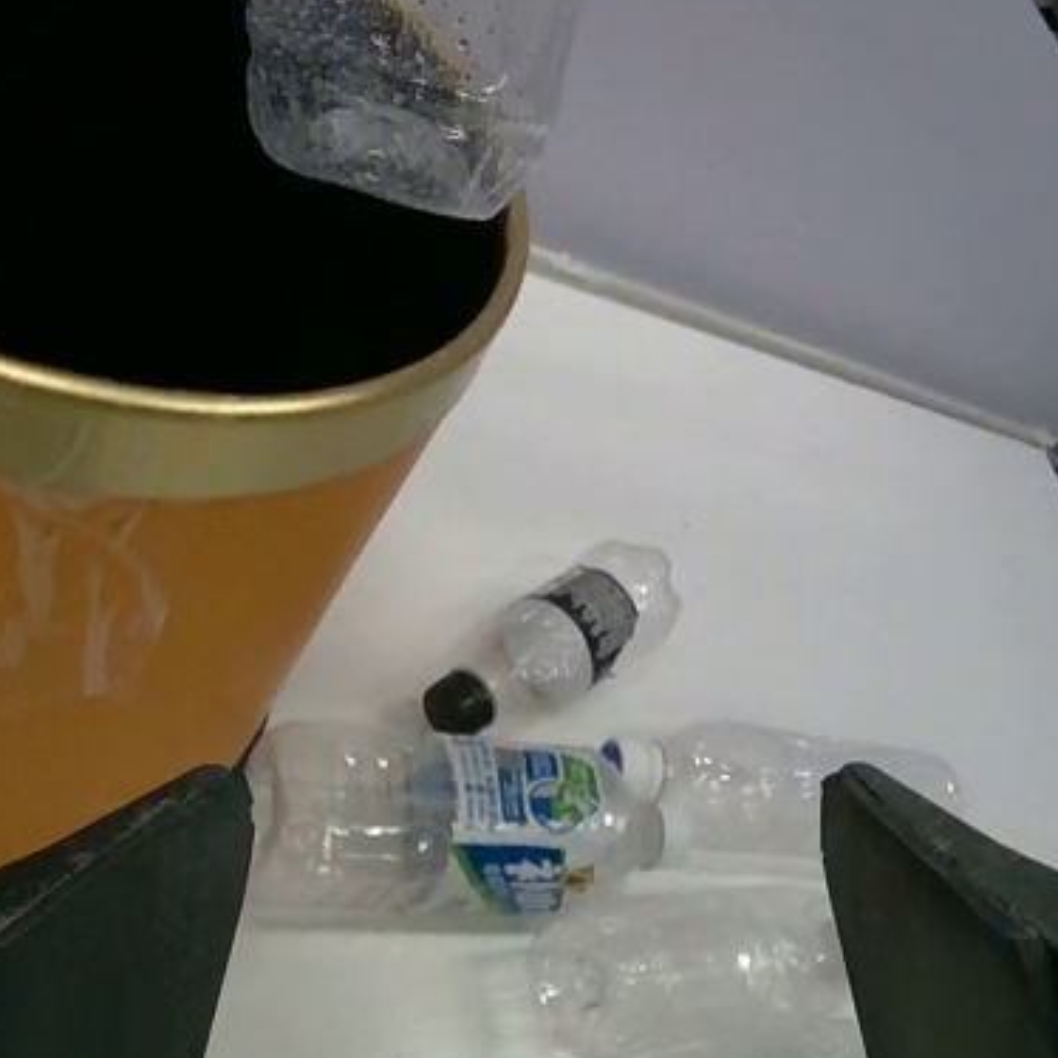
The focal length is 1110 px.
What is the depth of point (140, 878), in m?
0.113
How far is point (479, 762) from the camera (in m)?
0.447
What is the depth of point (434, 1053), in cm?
44.3
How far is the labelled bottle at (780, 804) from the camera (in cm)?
58.7
